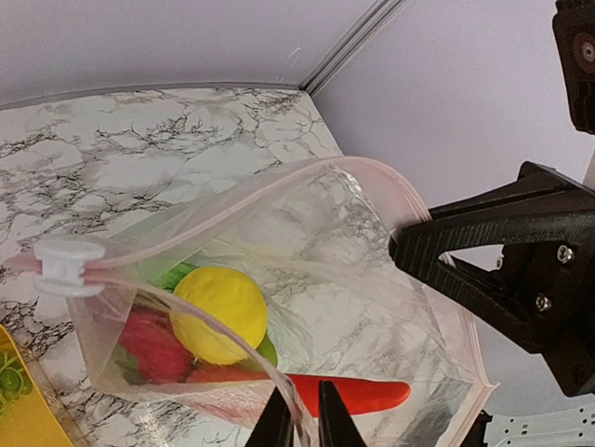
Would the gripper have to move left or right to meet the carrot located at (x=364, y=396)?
Right.
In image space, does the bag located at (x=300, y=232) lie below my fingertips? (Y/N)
N.
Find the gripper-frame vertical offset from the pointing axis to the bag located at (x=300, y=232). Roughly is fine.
Down by 5 in.
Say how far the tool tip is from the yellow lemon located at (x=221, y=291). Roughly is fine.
Roughly 5 in.
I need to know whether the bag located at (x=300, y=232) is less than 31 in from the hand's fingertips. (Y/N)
Y.
